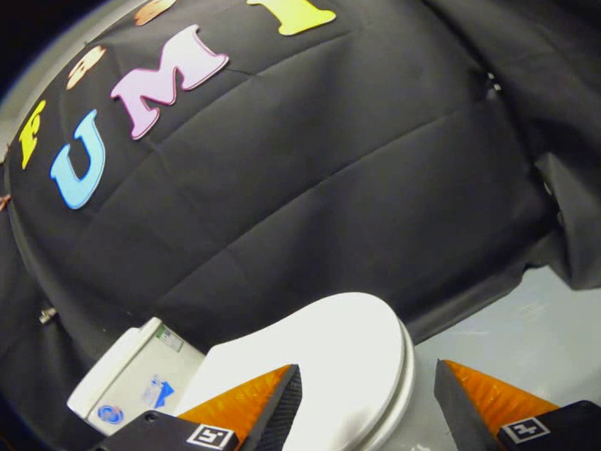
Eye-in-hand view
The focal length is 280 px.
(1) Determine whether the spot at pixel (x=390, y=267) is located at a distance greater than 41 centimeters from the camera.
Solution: Yep.
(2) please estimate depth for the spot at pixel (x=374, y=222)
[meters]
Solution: 0.672
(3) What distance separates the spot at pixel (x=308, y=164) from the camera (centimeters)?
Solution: 66.2
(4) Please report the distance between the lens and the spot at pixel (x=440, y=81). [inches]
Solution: 22.2
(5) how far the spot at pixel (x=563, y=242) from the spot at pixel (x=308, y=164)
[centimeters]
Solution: 80.2
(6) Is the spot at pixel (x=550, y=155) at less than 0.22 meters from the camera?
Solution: Nope.
